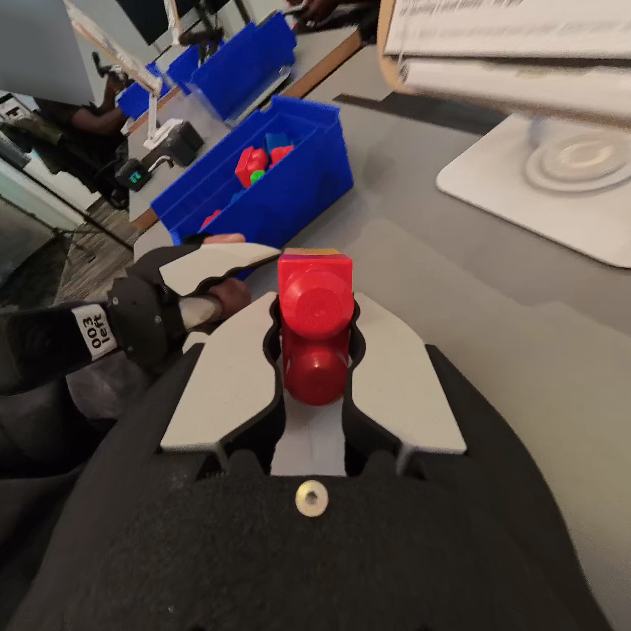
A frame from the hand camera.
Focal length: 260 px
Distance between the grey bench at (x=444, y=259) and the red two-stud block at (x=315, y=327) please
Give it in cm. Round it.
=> 23 centimetres
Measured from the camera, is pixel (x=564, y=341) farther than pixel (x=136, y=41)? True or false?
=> false
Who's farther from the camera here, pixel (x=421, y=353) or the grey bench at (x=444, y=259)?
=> the grey bench at (x=444, y=259)
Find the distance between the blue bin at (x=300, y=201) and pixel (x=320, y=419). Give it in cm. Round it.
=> 28 centimetres
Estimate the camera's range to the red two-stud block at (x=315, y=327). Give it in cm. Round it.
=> 10 centimetres
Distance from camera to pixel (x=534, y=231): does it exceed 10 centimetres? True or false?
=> true
